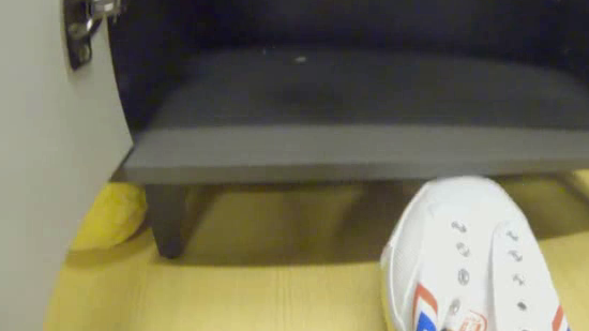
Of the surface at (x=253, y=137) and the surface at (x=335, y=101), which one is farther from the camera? surface at (x=335, y=101)
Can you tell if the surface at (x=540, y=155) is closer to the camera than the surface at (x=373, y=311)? Yes.
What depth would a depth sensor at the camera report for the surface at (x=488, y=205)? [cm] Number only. 18.1
